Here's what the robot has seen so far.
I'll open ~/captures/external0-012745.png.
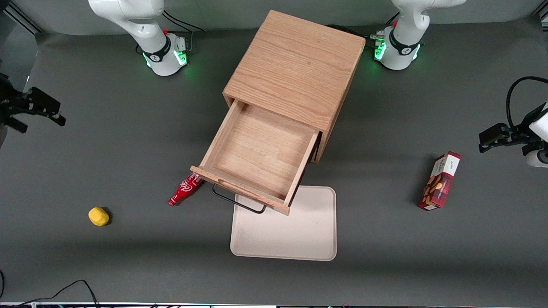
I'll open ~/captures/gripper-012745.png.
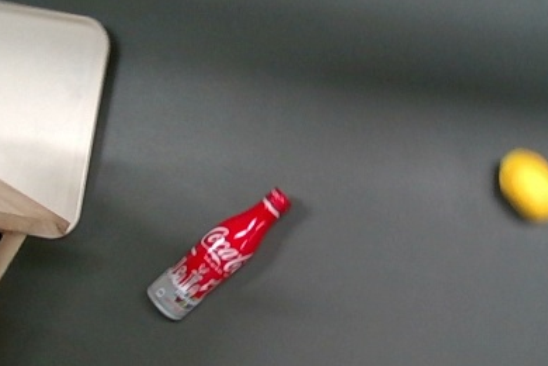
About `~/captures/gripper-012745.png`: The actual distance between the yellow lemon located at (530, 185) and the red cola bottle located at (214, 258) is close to 357 mm.
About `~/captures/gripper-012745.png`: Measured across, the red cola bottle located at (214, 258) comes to 55 mm.
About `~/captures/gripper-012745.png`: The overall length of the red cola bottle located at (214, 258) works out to 192 mm.
